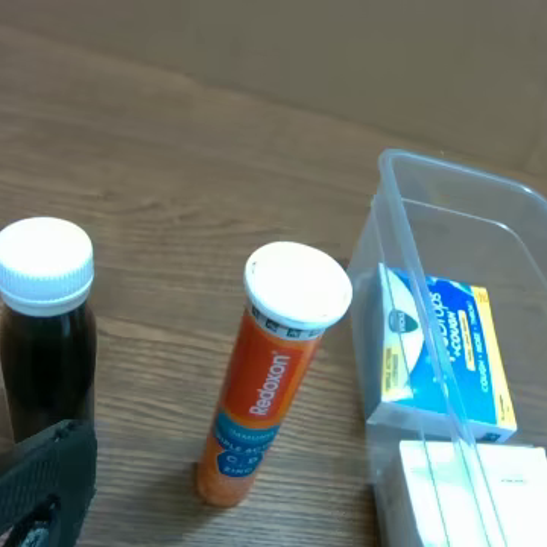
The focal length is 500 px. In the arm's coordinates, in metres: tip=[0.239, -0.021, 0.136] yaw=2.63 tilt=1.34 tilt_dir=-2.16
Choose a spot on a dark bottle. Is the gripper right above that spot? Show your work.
Dark bottle: pixel (43, 245)
Where the gripper would land: below the image
Offset right in the image ≈ -0.085 m
Offset up in the image ≈ 0.075 m
Image right, in the arm's axes = (cos(yaw), sin(yaw)) = (cos(2.63), sin(2.63)) = (-0.872, 0.490)
Image up, in the arm's axes = (-sin(yaw), cos(yaw)) = (-0.490, -0.872)
Move = offset right × image right + offset up × image up = -0.085 × (-0.872, 0.490) + 0.075 × (-0.490, -0.872) = (0.037, -0.107) m
New position = tip + move = (0.239, -0.021) + (0.037, -0.107) = (0.276, -0.128) m
Distance to move = √(0.037² + (-0.107)²) = 0.113 m
Lined up (within 0.02 m)? 0.113 ≥ 0.02, so no
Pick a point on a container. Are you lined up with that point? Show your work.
Container: pixel (461, 227)
Where the gripper would land: below the image
Offset right in the image ≈ 0.131 m
Offset up in the image ≈ 0.253 m
Image right, in the arm's axes = (cos(yaw), sin(yaw)) = (cos(2.63), sin(2.63)) = (-0.872, 0.490)
Image up, in the arm's axes = (-sin(yaw), cos(yaw)) = (-0.490, -0.872)
Move = offset right × image right + offset up × image up = 0.131 × (-0.872, 0.490) + 0.253 × (-0.490, -0.872) = (-0.238, -0.156) m
New position = tip + move = (0.239, -0.021) + (-0.238, -0.156) = (0.001, -0.177) m
Distance to move = √((-0.238)² + (-0.156)²) = 0.285 m
Lined up (within 0.02 m)? 0.285 ≥ 0.02, so no
